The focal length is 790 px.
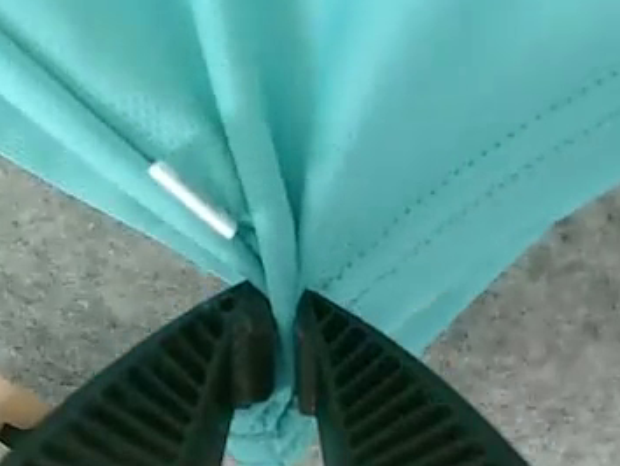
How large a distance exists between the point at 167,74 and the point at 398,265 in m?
0.060

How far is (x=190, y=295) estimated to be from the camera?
8.20 inches

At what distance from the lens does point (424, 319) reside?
0.590ft

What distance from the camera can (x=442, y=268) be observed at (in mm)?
165

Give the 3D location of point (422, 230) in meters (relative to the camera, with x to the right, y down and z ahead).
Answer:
(0.023, -0.001, 0.160)

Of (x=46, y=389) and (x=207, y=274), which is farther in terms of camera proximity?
(x=46, y=389)

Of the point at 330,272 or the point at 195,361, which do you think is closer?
the point at 195,361

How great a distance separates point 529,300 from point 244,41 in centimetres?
9.5

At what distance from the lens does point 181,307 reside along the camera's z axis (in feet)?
0.692

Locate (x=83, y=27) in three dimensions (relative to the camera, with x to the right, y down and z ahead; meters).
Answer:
(-0.044, -0.040, 0.152)

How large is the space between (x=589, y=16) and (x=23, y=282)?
0.157 metres

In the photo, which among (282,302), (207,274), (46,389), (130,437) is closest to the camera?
(130,437)

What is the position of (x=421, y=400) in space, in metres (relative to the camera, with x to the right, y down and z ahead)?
(0.014, 0.021, 0.103)

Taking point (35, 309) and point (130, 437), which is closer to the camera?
point (130, 437)

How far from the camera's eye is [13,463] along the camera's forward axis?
90mm

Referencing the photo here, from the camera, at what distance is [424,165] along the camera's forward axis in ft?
0.509

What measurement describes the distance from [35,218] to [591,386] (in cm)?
14.7

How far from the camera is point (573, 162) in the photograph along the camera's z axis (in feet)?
0.502

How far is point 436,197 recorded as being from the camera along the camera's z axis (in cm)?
15.8

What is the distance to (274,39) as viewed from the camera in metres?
0.145

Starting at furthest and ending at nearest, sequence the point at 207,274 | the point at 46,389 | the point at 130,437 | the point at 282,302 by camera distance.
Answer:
the point at 46,389 → the point at 207,274 → the point at 282,302 → the point at 130,437

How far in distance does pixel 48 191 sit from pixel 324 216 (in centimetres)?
7.9

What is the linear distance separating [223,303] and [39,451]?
41mm
